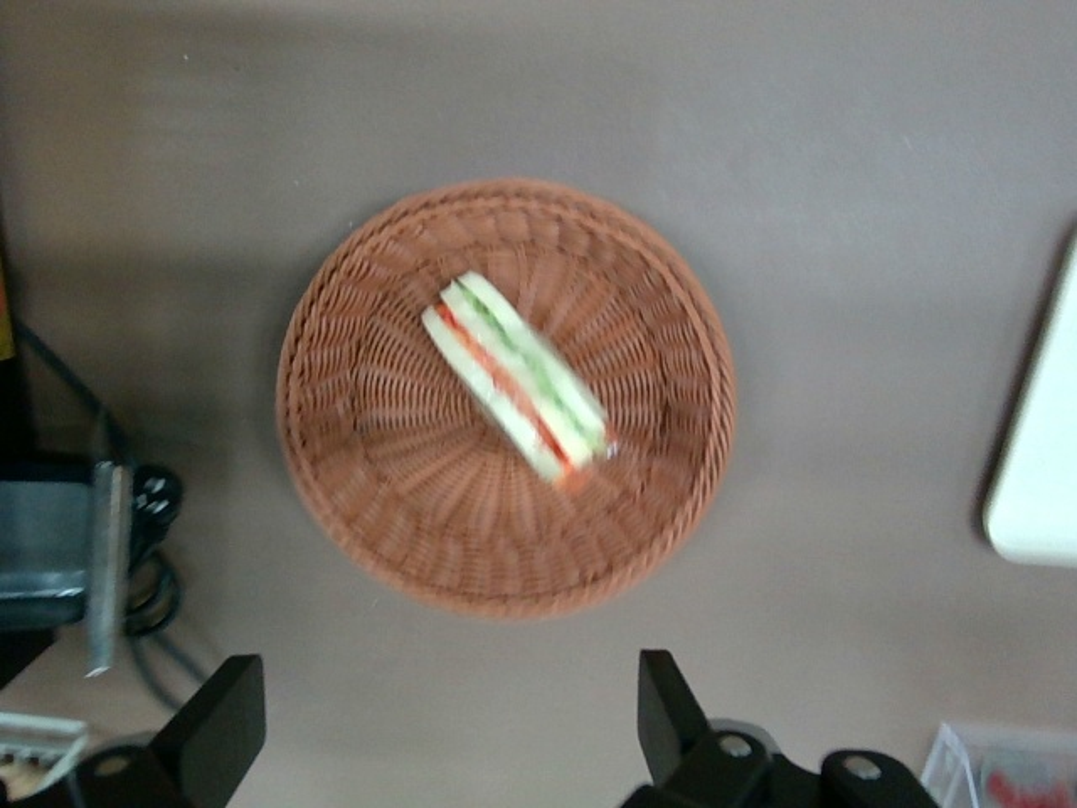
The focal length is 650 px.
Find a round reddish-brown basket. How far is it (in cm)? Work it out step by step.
Location: (355, 489)
Opposite edges: (276, 398), (734, 398)
Apparent span = 734 − 276 = 458 px
Real span ≈ 29.3 cm
Depth = focal length × real span ÷ apparent span = 650 × 29.3 ÷ 458 = 41.6 cm
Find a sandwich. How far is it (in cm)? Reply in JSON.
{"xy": [517, 379], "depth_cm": 37.4}
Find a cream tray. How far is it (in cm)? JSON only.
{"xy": [1035, 457], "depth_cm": 48.9}
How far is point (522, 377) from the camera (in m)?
0.373
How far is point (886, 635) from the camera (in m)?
0.536
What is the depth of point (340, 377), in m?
0.449
